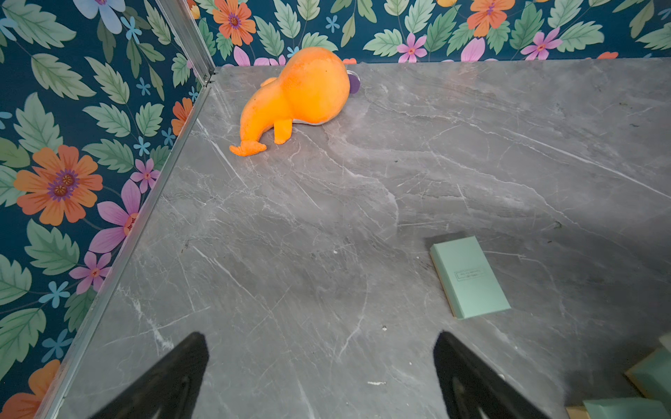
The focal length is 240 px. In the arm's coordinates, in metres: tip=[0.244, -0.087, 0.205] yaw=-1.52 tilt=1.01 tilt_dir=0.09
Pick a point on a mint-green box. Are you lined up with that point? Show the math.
Mint-green box: at (471, 287)
Going straight down, the gripper lands at: (336, 354)
Error right in the picture: about 0.153 m
Error up in the picture: about 0.058 m
Picture right, in the arm's axes = (cos(yaw), sin(yaw)) = (cos(-1.52), sin(-1.52)) = (0.051, -0.999)
Picture up, in the arm's axes = (-sin(yaw), cos(yaw)) = (0.999, 0.051)
Move = error right * picture right + error up * picture up = 0.153 * (0.051, -0.999) + 0.058 * (0.999, 0.051) = (0.066, -0.150) m
New position = tip + move = (0.244, -0.087) + (0.066, -0.150) = (0.310, -0.237) m
Length of the move = sqrt(0.066^2 + (-0.150)^2) = 0.164 m
Lined up (within 0.02 m)? 0.164 >= 0.02, so no
